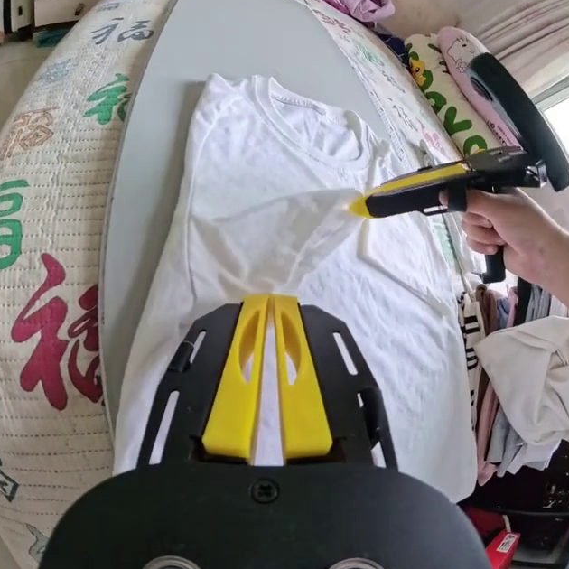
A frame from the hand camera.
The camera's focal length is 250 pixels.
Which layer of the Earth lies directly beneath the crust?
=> The mantle
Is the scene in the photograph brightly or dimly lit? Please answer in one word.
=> Brightly
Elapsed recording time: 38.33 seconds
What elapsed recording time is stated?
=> The stated elapsed recording time is 38.33 seconds.
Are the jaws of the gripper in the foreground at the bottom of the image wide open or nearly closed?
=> Nearly closed
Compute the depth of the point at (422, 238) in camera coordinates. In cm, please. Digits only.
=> 35.2
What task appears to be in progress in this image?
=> Folding or arranging a garment
